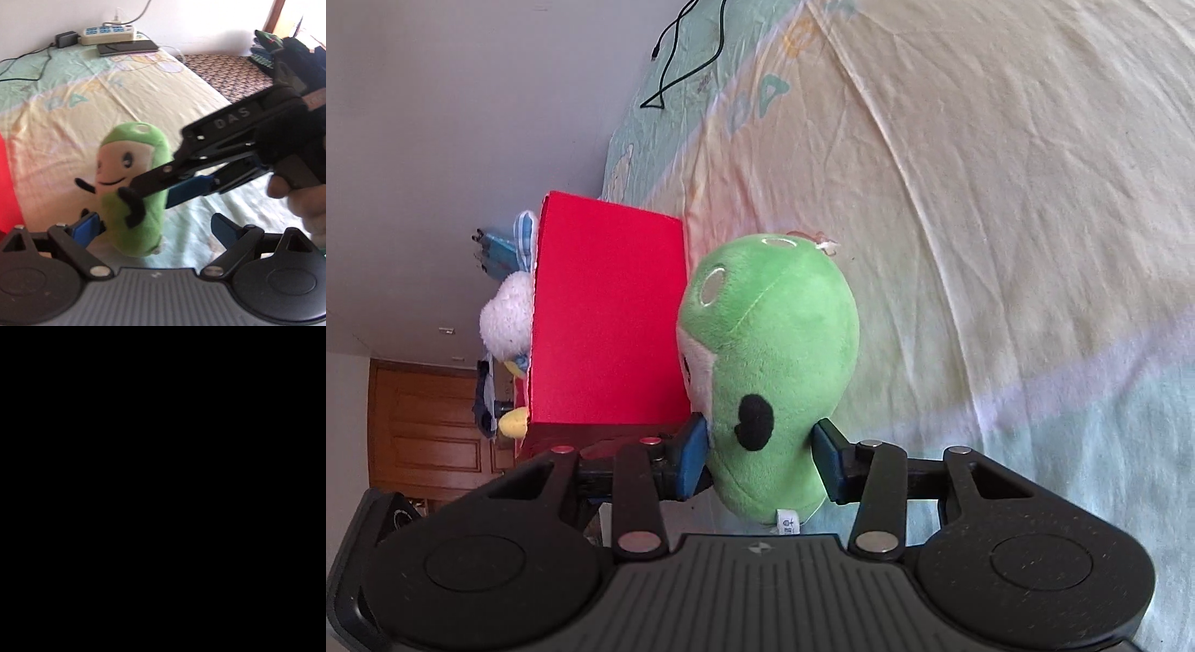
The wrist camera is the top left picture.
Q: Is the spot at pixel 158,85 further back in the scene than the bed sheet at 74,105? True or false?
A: True.
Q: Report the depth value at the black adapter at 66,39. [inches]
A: 16.9 inches.
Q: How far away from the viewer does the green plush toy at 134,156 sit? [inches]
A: 6.4 inches.
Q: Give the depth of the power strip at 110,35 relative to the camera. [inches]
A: 17.8 inches.
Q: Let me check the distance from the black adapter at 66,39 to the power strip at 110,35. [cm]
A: 13.4 centimetres.
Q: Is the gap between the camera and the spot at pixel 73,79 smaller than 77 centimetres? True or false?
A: True.
